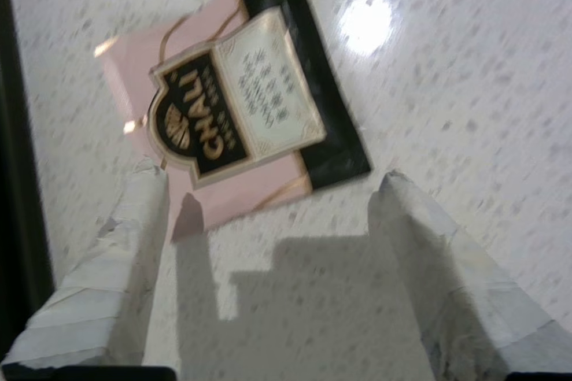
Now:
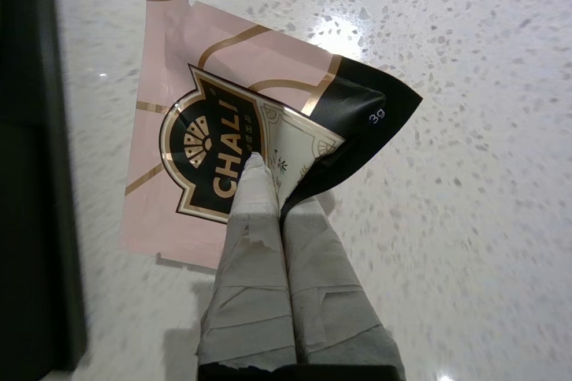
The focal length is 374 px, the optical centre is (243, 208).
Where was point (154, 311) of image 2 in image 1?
hidden
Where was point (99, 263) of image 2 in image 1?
[62, 241]
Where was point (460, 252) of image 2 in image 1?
[478, 215]
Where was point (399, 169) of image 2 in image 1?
[396, 112]
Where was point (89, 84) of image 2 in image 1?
[40, 41]
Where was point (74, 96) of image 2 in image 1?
[26, 55]
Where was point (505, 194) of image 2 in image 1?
[538, 136]
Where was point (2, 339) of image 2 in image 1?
out of view
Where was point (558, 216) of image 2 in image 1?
out of view
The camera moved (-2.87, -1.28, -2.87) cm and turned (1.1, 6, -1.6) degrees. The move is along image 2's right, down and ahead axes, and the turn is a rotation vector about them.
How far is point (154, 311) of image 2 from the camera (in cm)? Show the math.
Same point in image 1: hidden, so can't triangulate
Estimated depth ≈ 19.3 cm
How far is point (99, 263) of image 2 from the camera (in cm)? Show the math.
Same point in image 1: (62, 241)
Lens distortion: small
Corrected for the turn = (62, 241) rotated by (-1.1, -6, 1.6) degrees = (9, 244)
Disparity in x = 9 - 99 = -90 px
Pixels from centre = 9 - 243 = -234 px
Depth = (focal length * move right - pixels from centre * move ahead) / disparity = (374 * (-2.87) - (-234) * (-2.87)) / (-90) = (-1073.38 - 671.58) / (-90) = -1744.96 / (-90) = 19.4 cm
